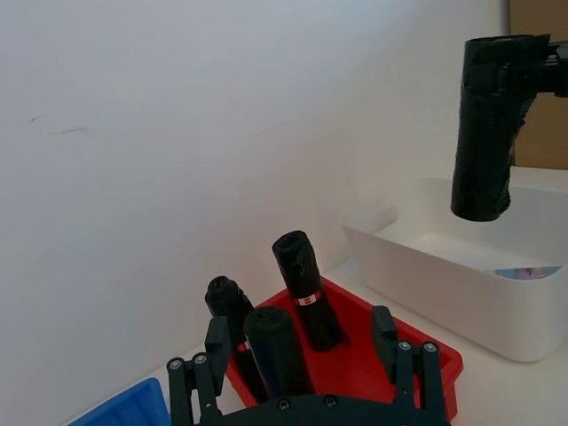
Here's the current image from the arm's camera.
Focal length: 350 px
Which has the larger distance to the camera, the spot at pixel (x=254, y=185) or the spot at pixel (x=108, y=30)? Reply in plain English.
The farther one is the spot at pixel (x=254, y=185).
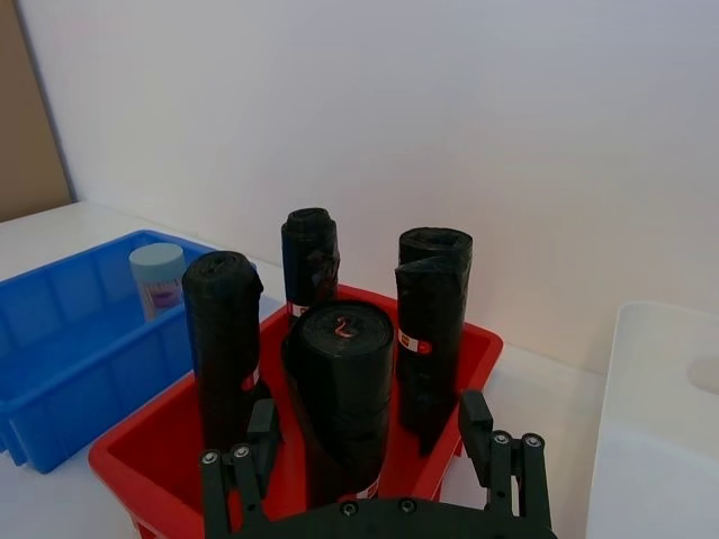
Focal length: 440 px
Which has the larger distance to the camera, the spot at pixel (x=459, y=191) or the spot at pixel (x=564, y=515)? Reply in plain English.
The farther one is the spot at pixel (x=459, y=191).
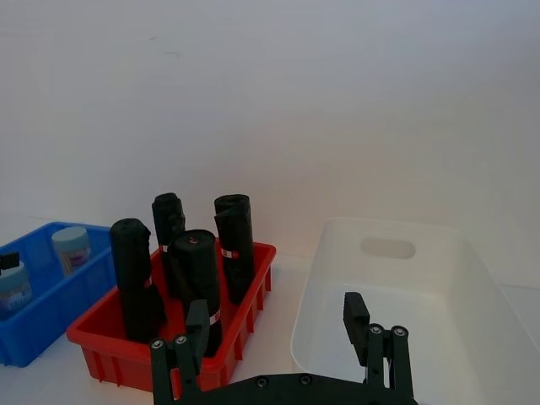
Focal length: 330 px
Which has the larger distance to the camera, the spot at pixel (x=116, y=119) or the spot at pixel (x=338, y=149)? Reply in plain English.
The farther one is the spot at pixel (x=116, y=119).
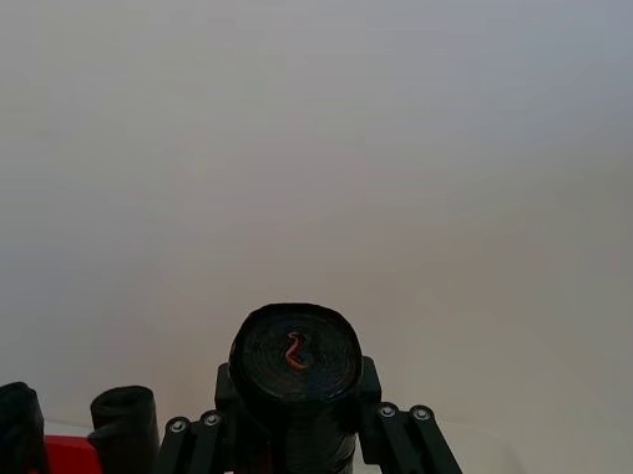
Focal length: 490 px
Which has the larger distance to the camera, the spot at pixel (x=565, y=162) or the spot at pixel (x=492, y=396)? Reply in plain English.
The farther one is the spot at pixel (x=492, y=396).
